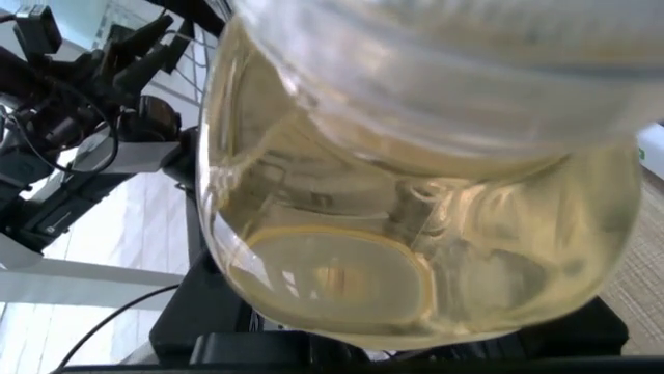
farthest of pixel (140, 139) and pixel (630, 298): Pixel (140, 139).
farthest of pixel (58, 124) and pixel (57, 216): Pixel (57, 216).
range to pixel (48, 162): 39.5 cm.
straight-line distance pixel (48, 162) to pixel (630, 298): 59.2 cm.
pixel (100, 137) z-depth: 40.6 cm.
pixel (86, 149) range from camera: 40.9 cm.
